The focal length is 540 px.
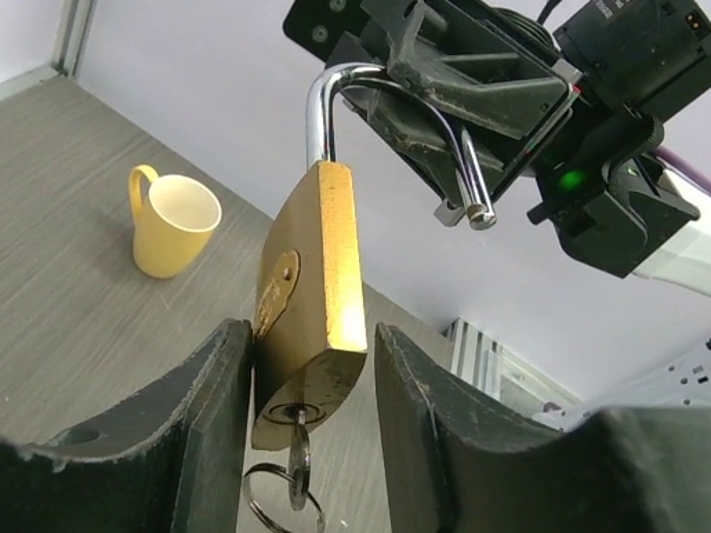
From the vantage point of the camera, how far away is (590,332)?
0.85 m

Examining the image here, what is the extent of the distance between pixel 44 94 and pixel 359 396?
0.58 m

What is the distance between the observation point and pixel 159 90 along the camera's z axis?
78.6 centimetres

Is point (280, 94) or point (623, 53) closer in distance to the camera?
point (623, 53)

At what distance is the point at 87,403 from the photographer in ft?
1.61

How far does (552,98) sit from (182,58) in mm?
677

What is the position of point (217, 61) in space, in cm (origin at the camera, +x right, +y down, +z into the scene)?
(-19.2, -28.5, 73.9)

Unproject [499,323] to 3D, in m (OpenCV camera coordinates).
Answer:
(0.229, 0.092, 0.883)

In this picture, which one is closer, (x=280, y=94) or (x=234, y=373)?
(x=234, y=373)

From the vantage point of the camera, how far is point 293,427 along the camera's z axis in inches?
5.13

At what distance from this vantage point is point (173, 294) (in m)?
0.62

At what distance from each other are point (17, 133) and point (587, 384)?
3.005 feet

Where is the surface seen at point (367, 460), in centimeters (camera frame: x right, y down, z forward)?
(1.4, 22.4, 62.8)

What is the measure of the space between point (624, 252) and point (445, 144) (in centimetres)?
19.5

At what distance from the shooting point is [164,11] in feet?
2.35

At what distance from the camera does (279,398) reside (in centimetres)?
12.2

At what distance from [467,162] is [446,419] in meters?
0.10

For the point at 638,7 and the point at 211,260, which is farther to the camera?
the point at 211,260

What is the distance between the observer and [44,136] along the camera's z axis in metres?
0.66

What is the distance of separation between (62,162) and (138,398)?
667 mm

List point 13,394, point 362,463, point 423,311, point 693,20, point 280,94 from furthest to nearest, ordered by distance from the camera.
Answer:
point 423,311 > point 280,94 > point 362,463 > point 13,394 > point 693,20

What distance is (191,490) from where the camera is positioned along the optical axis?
74mm

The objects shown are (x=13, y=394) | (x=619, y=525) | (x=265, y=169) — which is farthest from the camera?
(x=265, y=169)
